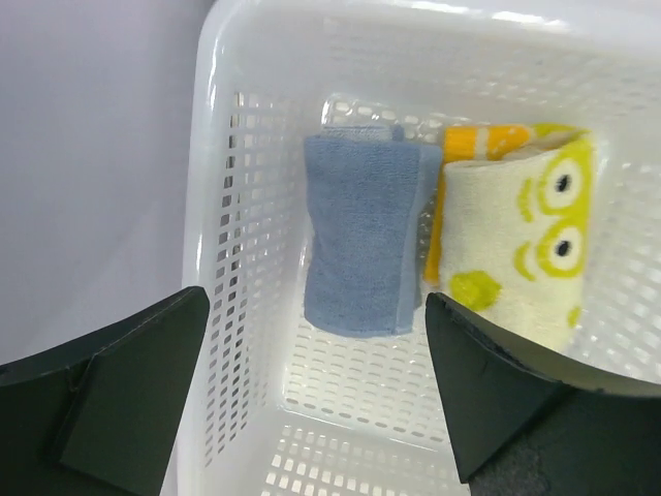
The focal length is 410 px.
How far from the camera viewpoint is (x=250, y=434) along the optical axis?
329mm

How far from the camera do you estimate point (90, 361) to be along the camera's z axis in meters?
0.081

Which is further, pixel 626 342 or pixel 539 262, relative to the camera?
pixel 626 342

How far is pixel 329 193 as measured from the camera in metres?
0.238

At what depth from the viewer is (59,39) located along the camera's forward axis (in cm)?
29.0

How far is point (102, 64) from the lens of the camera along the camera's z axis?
290mm

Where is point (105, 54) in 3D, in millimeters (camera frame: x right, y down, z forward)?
(-159, -142, 287)

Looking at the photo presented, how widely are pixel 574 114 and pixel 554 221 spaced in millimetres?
67

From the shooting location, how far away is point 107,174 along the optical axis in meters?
0.316

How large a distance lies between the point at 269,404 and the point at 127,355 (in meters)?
0.279

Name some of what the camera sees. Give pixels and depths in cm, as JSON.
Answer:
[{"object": "light blue towel", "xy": [362, 233], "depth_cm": 23.9}]

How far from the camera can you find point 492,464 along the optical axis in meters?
0.089

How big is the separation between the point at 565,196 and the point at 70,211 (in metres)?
0.359

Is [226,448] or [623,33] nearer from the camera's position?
[623,33]

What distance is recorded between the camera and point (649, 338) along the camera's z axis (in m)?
0.289

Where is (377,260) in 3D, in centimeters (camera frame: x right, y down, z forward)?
(2.9, 0.5, 24.1)

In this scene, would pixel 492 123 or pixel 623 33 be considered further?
pixel 492 123

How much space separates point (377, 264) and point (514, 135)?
4.36 inches
